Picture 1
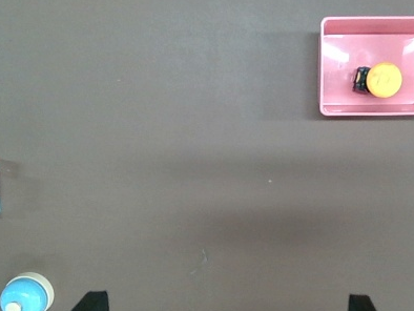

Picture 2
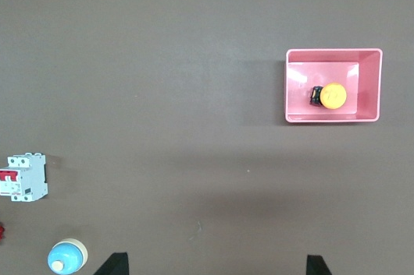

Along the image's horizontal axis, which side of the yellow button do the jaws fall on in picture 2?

left

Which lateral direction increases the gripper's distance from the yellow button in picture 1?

left

